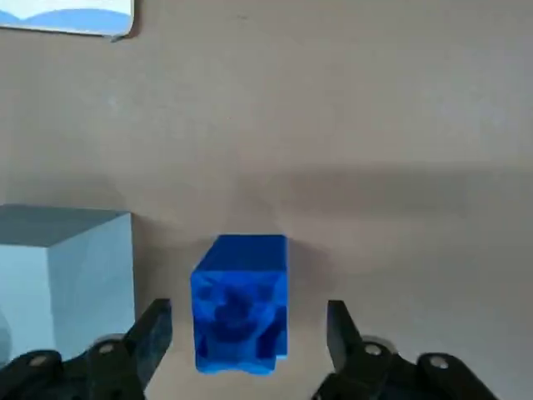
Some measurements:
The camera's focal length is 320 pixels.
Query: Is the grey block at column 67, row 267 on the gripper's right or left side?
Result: left
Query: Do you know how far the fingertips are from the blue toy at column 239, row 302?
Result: 14 mm
